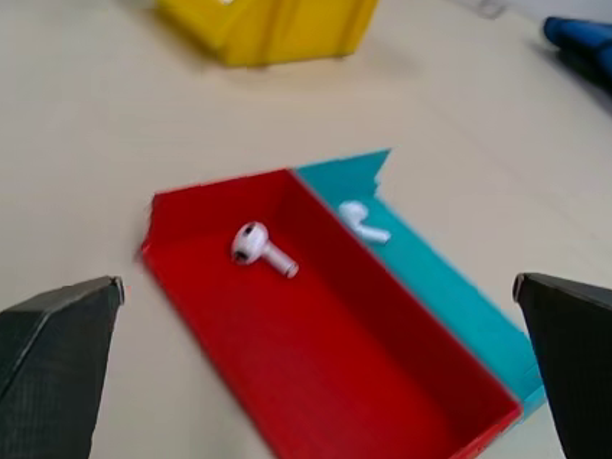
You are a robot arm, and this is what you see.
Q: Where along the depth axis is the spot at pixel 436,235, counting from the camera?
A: 357mm
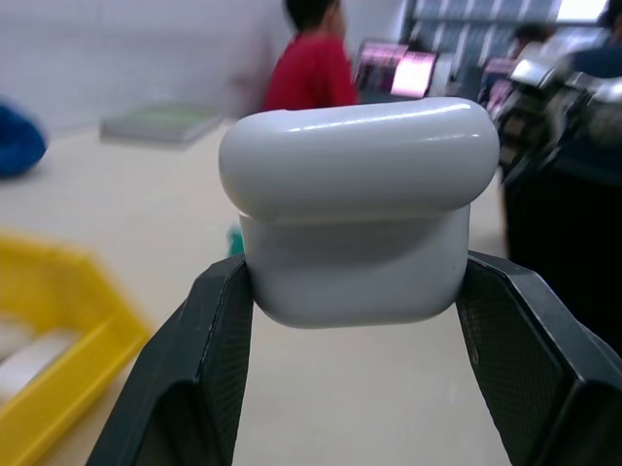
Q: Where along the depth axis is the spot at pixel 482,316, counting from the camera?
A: 80mm
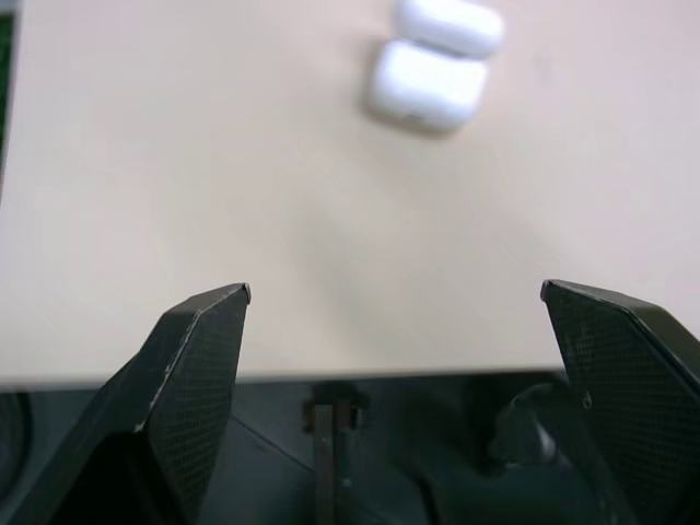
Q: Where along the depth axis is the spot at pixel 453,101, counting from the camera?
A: 205mm
